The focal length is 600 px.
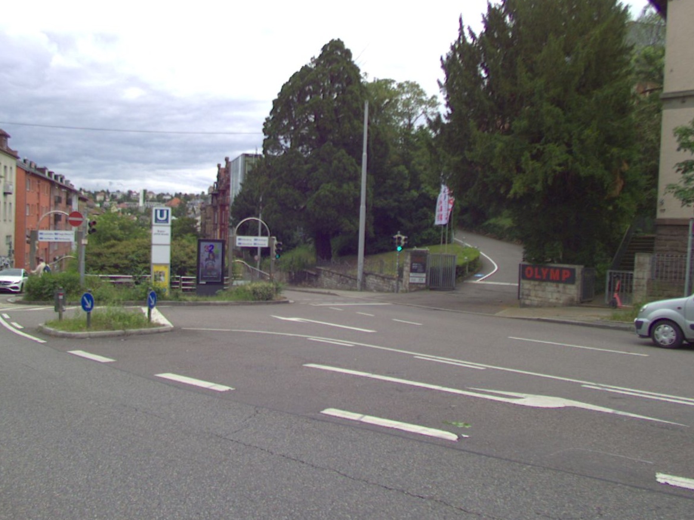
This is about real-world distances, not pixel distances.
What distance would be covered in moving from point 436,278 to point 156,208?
690 inches

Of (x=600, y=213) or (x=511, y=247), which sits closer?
(x=600, y=213)

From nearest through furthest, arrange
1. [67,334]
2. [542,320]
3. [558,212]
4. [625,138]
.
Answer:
[67,334], [542,320], [625,138], [558,212]

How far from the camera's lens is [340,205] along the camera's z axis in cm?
5430

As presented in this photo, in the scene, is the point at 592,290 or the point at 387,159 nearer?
the point at 592,290

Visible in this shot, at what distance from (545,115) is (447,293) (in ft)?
44.9

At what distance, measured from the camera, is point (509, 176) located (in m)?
22.9

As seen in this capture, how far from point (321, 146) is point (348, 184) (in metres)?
5.86

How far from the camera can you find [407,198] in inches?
2175

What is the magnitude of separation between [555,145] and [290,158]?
3040cm

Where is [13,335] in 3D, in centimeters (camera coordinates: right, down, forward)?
(-694, 155, 1165)

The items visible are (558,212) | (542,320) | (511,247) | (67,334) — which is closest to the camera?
(67,334)

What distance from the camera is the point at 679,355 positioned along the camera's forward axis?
1149 cm

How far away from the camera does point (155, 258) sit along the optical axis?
28.4 m

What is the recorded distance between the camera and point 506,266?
41881mm

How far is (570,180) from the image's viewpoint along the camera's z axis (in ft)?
78.5

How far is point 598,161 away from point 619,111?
12.1 feet

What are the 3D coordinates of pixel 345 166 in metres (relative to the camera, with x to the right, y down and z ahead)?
(-0.23, -7.36, 48.24)

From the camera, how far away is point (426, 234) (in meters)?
52.9

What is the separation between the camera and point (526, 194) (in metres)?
24.4

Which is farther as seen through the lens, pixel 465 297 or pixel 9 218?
pixel 9 218

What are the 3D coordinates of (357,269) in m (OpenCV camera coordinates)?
(0.74, 0.80, 49.64)

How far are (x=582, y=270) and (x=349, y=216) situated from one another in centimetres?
2663
